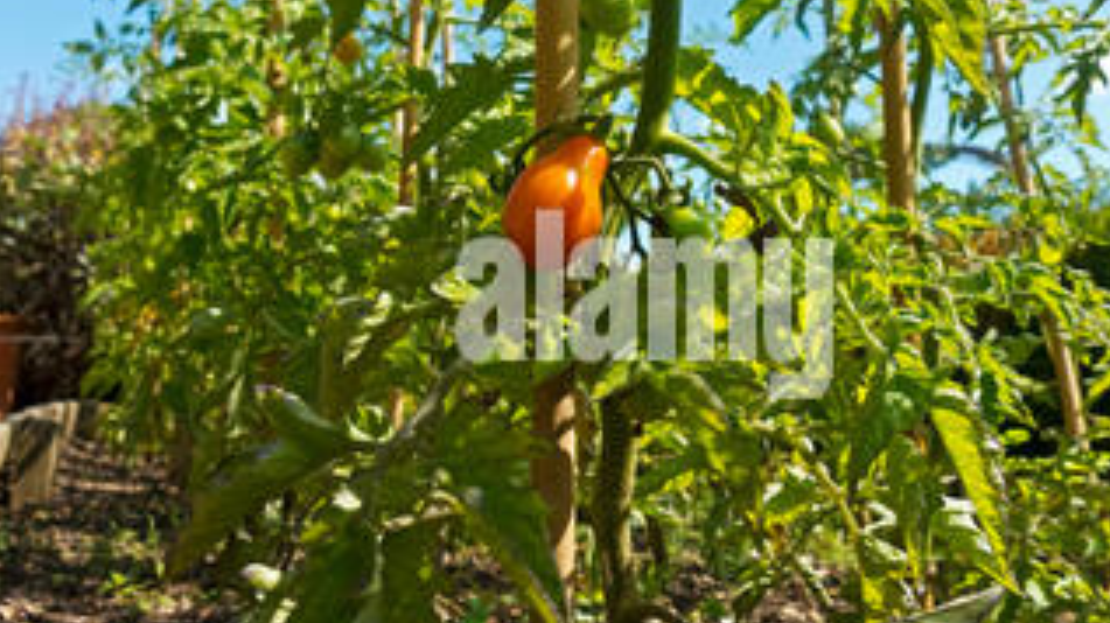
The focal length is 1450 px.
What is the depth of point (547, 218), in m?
0.819
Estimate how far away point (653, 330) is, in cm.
81.6
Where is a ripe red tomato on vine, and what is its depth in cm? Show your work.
Position in the image: (562, 197)
Edges: (526, 264), (597, 138)
Span in the image = sqrt((597 - 526)^2 + (264 - 138)^2) = 145 px
True span: about 8.2 cm
Depth = focal length * true span / span in the image = 1450 * 8.2 / 145 = 82.0 cm
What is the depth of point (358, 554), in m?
0.689
